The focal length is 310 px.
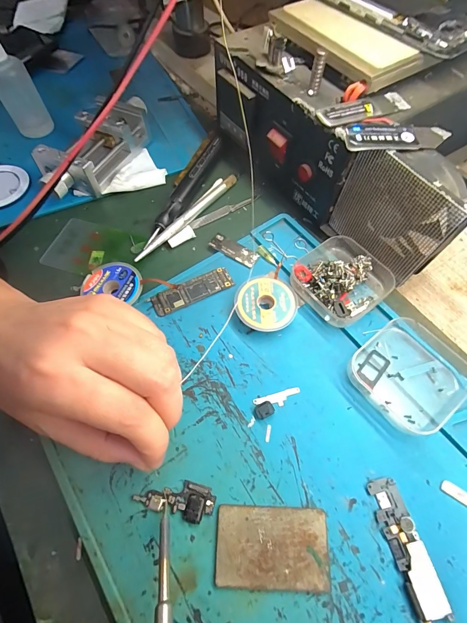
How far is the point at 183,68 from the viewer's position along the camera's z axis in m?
0.371

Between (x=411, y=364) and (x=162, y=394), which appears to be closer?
(x=162, y=394)

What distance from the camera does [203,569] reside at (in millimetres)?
168

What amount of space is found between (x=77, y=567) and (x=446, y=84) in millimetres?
395

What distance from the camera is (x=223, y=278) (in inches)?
9.88

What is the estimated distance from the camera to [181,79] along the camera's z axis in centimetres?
38.1

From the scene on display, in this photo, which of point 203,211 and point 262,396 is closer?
point 262,396

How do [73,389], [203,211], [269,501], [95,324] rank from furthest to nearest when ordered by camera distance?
1. [203,211]
2. [269,501]
3. [95,324]
4. [73,389]

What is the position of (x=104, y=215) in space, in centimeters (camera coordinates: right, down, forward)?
(-11.8, -8.9, 28.7)

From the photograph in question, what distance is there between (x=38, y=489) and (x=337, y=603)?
17.7 centimetres

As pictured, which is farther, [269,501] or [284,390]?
[284,390]

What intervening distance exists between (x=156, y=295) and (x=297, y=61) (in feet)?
0.684

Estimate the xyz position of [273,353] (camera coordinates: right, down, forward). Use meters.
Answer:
(0.029, 0.030, 0.225)

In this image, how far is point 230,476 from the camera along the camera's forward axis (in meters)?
0.189

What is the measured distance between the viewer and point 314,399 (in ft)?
0.689

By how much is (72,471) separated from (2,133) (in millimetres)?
358

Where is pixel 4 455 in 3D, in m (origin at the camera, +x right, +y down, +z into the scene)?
(-0.142, 0.089, 0.193)

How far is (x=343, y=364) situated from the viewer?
219 millimetres

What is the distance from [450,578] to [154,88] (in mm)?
499

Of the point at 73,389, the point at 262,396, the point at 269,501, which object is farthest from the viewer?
the point at 262,396

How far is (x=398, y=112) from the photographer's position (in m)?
0.213

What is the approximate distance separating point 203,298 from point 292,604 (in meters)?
0.189

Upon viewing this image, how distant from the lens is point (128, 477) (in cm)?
18.8
